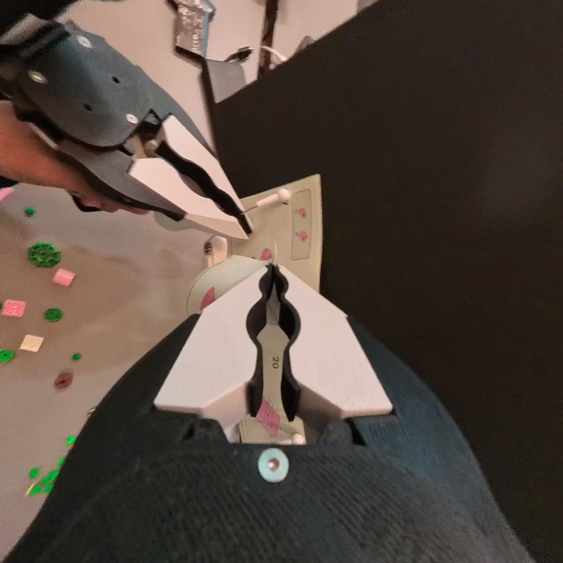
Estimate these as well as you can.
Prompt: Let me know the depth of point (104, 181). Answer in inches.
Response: 5.6

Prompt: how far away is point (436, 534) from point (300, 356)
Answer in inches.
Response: 1.8

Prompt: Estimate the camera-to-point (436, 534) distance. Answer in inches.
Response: 1.6

